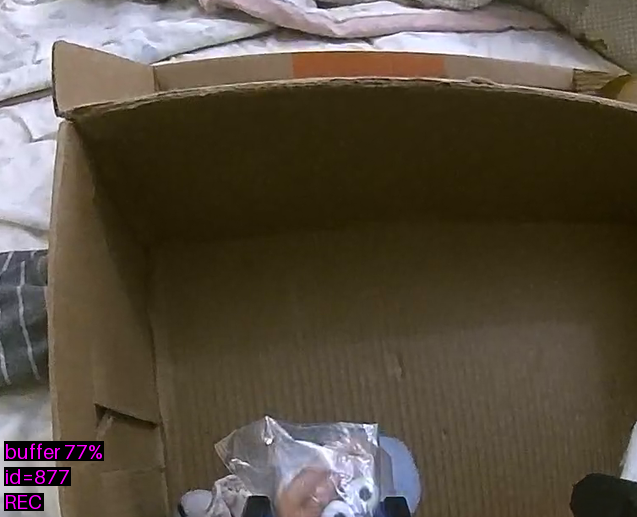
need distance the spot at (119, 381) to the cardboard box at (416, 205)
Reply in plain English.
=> The distance separating the spot at (119, 381) and the cardboard box at (416, 205) is roughly 14.2 cm.
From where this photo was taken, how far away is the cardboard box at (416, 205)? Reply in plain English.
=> Looking through the camera, the cardboard box at (416, 205) is about 22.7 cm away.
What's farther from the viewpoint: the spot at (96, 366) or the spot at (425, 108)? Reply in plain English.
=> Between the spot at (96, 366) and the spot at (425, 108), the greater distance from the camera belongs to the spot at (425, 108).
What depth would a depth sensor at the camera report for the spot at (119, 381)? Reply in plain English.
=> Along the camera's viewing axis, the spot at (119, 381) is 15.9 cm out.
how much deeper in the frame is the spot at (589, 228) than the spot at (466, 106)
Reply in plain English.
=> The distance from the camera to the spot at (589, 228) minus the distance to the spot at (466, 106) comes out to 9.7 cm.
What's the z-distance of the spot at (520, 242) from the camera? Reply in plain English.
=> Along the camera's viewing axis, the spot at (520, 242) is 24.9 cm out.
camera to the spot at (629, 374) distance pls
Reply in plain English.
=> From the lens, the spot at (629, 374) is about 22.8 cm away.
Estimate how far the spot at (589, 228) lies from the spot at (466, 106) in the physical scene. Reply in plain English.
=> The distance of the spot at (466, 106) from the spot at (589, 228) is about 14.1 cm.
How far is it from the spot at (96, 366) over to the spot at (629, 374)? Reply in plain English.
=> The straight-line distance between the spot at (96, 366) and the spot at (629, 374) is 24.3 cm.
